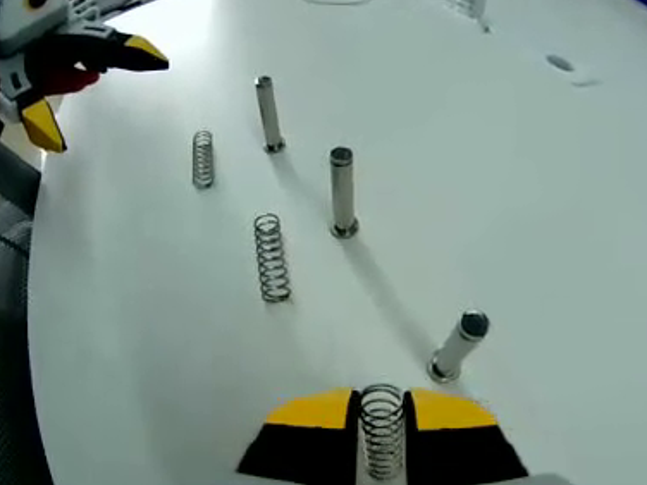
distance camera the point at column 327, row 150
Measure in centimeters. Format: JSON
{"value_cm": 25.9}

Which is at less depth: the point at column 155, row 221 or the point at column 537, row 300? Format: JSON
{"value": "point at column 537, row 300"}

I'd like to know how much farther the point at column 603, row 126 is than the point at column 393, row 298 from where the camera is. Measure in centimeters. Format: JSON
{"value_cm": 7.9}

Along the viewing direction, how far away is the point at column 496, row 281, in centimeters? Format: JSON
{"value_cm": 18.6}

Checking: how far is the point at column 363, row 329 from my camera right now, in centimeters? Format: JSON
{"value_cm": 17.9}

How far apart, point to point, are the point at column 537, row 300 and the point at column 496, row 281, in centimeters? Format: JSON
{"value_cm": 2.7}

